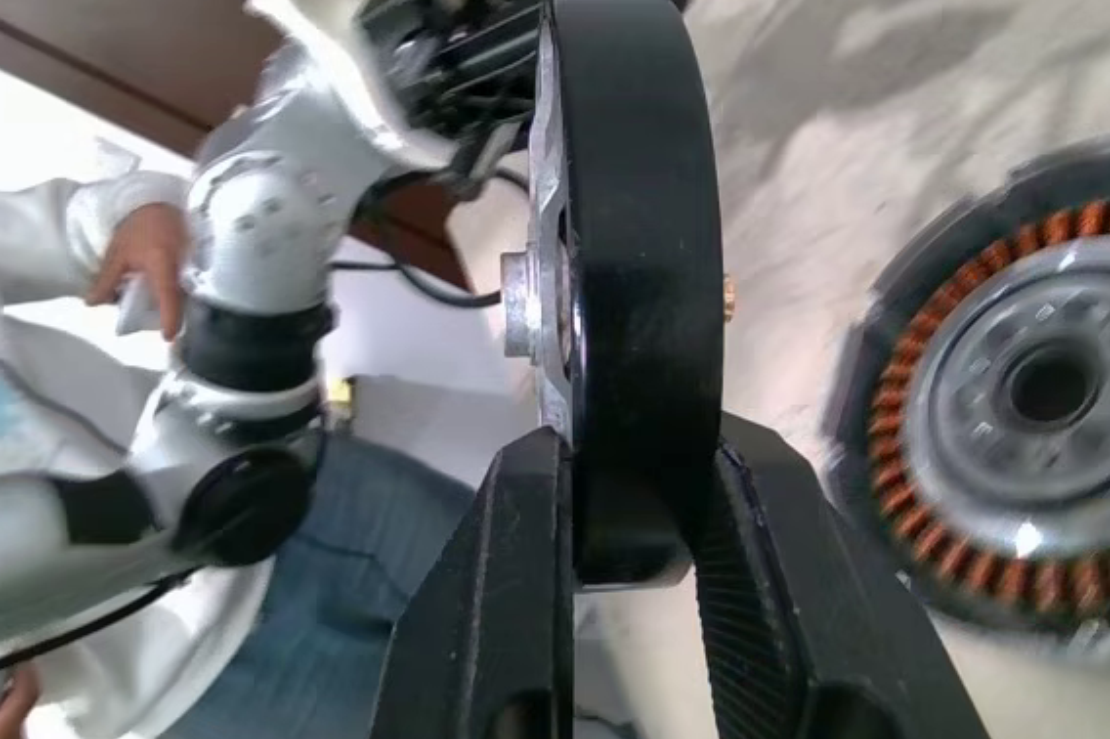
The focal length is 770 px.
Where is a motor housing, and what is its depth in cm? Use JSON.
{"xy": [1036, 395], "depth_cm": 15.3}
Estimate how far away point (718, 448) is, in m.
0.083
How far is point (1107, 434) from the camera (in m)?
0.140
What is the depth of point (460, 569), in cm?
6.8
